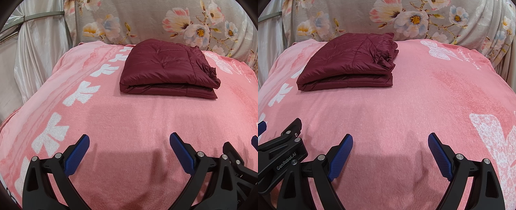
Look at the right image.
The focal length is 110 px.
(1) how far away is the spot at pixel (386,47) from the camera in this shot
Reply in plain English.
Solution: The distance between the lens and the spot at pixel (386,47) is 23.9 centimetres.
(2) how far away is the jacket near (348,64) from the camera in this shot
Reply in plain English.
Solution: The distance between the lens and the jacket near (348,64) is 19.5 centimetres.
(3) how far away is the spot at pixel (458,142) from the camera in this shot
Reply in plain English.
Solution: The distance between the lens and the spot at pixel (458,142) is 13.0 centimetres.
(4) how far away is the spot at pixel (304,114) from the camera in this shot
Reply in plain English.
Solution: The distance between the lens and the spot at pixel (304,114) is 16.8 centimetres.
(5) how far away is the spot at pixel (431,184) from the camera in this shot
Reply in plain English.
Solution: The distance between the lens and the spot at pixel (431,184) is 9.2 centimetres.
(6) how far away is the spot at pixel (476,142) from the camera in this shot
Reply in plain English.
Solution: The distance between the lens and the spot at pixel (476,142) is 12.3 centimetres.
